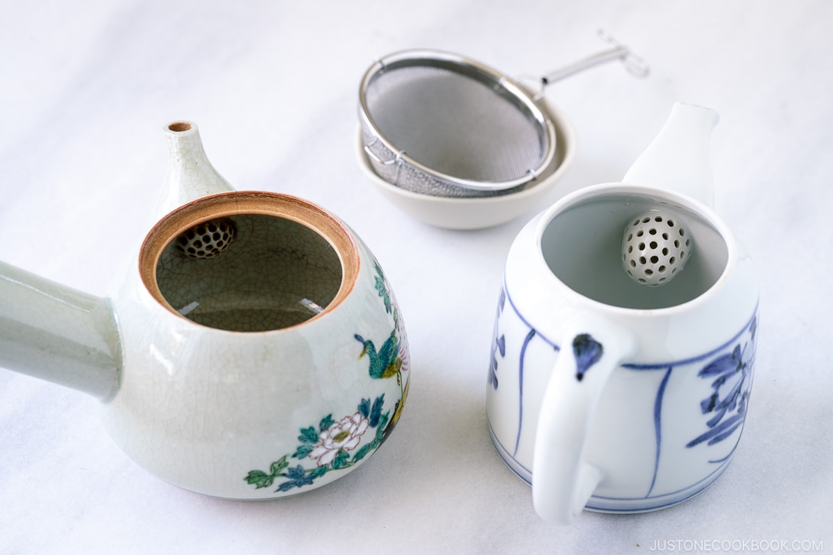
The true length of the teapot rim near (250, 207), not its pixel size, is 74 mm.
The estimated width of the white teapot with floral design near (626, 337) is 86 mm.
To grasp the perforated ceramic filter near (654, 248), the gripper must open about 27 mm.
